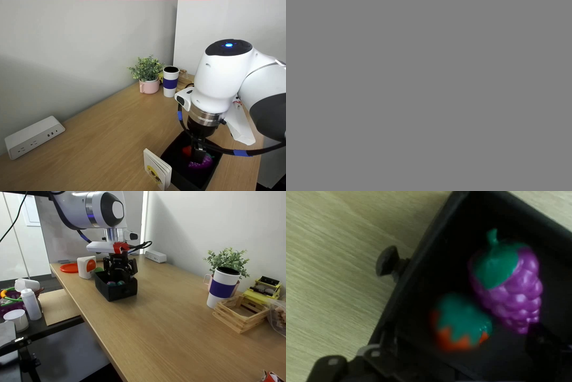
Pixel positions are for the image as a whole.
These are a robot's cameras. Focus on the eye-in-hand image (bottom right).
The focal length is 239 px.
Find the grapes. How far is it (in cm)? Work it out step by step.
Position in the image: (516, 294)
Edges: (490, 311), (531, 249)
Apparent span = √((531 − 490)² + (311 − 249)²) = 74 px
Physical span ≈ 4.7 cm
Distance from the camera = focal length × physical span ÷ apparent span = 239 × 4.7 ÷ 74 = 15.2 cm
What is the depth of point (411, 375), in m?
0.092
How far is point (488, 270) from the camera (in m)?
0.147
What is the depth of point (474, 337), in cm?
17.0
